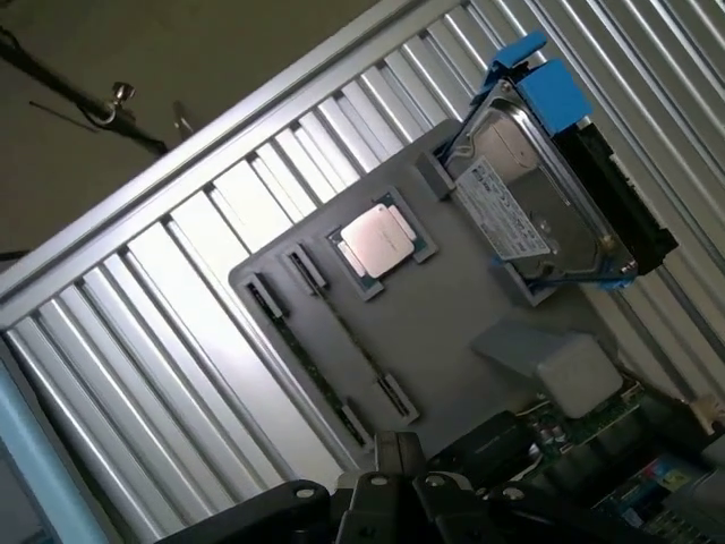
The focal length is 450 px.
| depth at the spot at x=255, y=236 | 33 centimetres |
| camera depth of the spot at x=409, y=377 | 33 centimetres |
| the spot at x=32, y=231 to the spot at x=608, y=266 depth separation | 102 centimetres |
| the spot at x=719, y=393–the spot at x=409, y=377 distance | 24 centimetres |
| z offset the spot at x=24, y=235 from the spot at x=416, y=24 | 88 centimetres |
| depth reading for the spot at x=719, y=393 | 34 centimetres |
